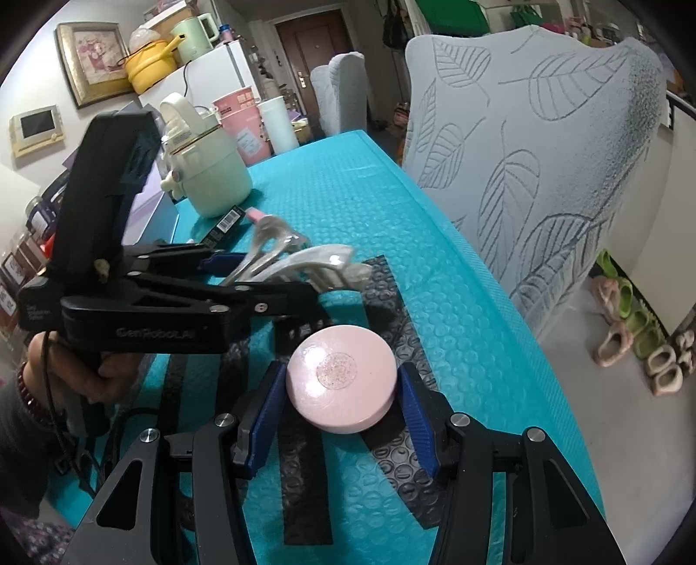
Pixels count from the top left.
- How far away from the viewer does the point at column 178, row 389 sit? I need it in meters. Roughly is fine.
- I'd say 0.16 m.
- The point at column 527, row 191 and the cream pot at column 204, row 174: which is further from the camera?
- The cream pot at column 204, row 174, by depth.
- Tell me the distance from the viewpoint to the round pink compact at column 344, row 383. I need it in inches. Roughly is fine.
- It's about 4 in away.
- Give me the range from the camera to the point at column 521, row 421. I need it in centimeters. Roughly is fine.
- It's about 9 cm away.
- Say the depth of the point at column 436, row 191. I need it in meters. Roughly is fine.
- Maybe 0.34 m.
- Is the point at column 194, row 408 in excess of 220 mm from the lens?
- no
